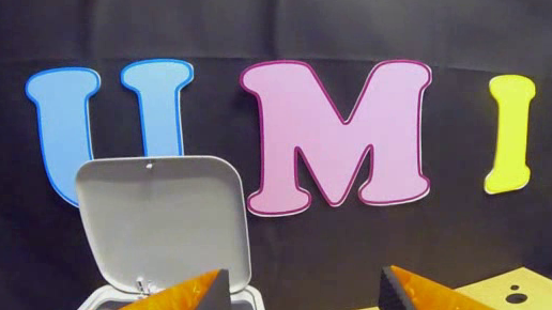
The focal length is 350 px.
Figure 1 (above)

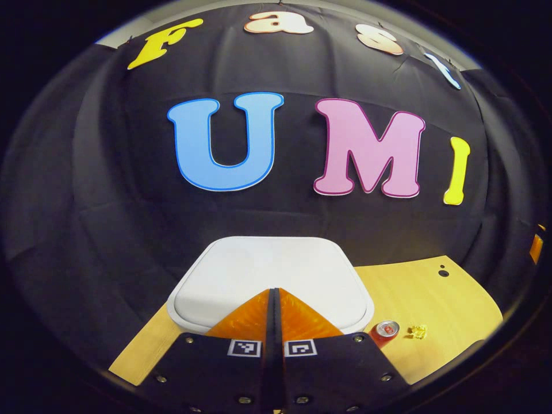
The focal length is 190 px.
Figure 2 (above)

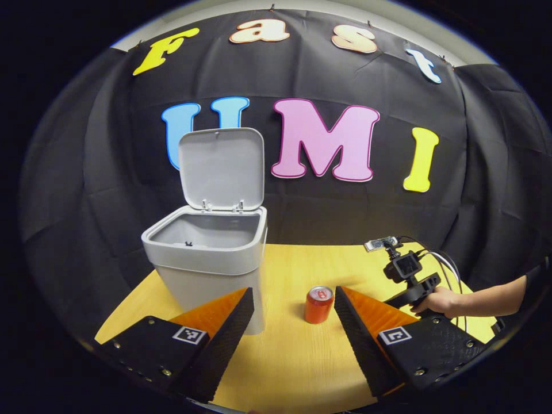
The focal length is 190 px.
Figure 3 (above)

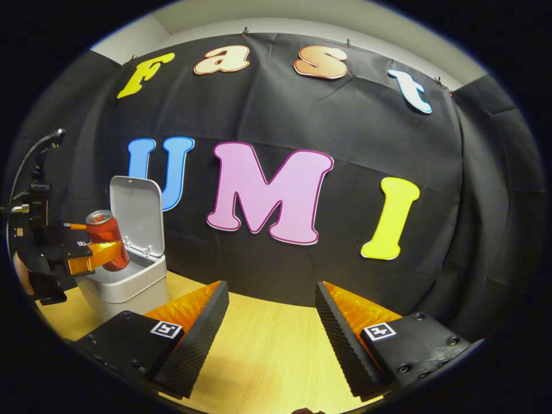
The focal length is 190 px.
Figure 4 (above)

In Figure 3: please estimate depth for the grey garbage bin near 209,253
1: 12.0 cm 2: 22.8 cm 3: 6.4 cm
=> 2
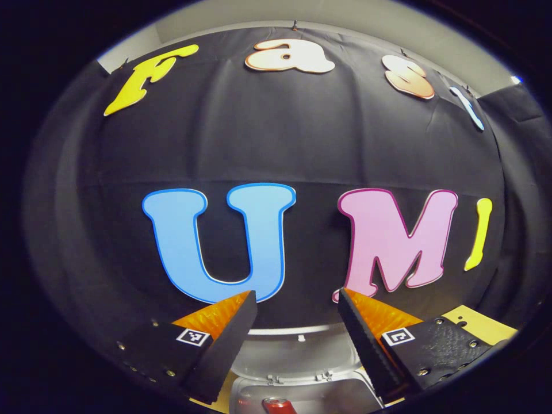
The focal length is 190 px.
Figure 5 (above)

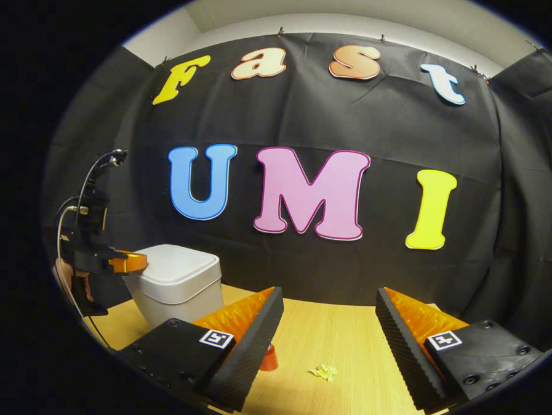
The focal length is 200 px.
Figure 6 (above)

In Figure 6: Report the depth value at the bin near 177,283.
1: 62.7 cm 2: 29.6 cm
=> 2
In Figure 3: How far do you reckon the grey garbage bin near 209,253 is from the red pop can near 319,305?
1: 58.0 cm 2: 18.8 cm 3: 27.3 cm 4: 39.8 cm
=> 3
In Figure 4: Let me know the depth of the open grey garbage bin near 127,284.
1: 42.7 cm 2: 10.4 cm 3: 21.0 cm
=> 3
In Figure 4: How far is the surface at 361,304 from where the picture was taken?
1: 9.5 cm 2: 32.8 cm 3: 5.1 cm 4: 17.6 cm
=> 1
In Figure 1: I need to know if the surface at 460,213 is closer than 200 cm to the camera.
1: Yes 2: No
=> 1
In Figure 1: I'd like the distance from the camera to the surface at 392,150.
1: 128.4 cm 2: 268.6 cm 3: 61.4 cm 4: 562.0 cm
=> 3
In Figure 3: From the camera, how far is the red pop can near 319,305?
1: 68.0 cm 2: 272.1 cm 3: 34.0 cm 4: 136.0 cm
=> 3
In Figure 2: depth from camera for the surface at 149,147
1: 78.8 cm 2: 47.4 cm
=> 2
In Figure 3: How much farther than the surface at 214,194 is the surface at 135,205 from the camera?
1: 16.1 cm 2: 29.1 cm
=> 2
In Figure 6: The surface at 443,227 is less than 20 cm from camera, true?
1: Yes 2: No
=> 2
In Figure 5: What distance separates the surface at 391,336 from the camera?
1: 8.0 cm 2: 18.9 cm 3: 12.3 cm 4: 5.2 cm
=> 4
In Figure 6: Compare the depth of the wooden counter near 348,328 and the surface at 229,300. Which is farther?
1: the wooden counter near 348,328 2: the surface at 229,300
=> 2
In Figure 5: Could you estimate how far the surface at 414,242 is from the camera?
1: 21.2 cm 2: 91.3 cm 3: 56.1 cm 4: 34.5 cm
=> 4
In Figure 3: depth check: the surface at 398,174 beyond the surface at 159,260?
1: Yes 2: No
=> 1
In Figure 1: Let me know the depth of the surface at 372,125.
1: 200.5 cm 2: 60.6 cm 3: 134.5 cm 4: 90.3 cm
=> 2
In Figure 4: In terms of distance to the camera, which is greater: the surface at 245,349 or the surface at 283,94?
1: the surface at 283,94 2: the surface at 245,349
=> 1
